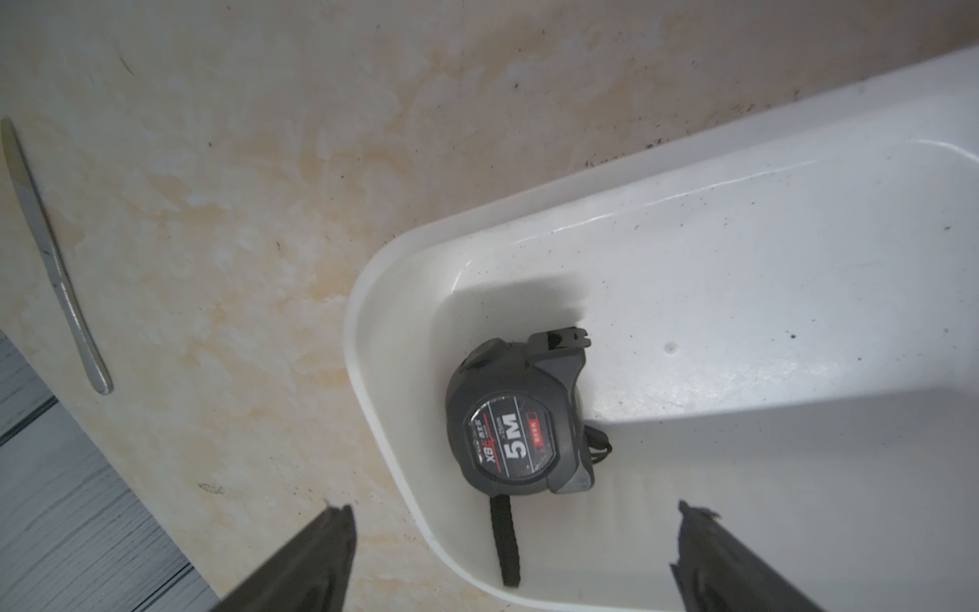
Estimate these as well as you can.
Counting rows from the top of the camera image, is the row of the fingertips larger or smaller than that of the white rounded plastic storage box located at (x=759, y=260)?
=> Larger.
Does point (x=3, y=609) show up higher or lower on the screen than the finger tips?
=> Lower.
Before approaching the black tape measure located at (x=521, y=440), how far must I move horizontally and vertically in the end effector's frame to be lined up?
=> Right 0.9 centimetres / down 2.1 centimetres.
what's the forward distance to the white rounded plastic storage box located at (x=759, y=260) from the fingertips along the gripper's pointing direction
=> About 7.2 centimetres.
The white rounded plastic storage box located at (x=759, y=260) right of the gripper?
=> Yes.
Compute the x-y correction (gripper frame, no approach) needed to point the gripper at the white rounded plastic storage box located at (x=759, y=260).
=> Right 10.4 centimetres / up 4.8 centimetres.
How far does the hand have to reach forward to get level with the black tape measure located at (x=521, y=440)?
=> About 4.9 centimetres.
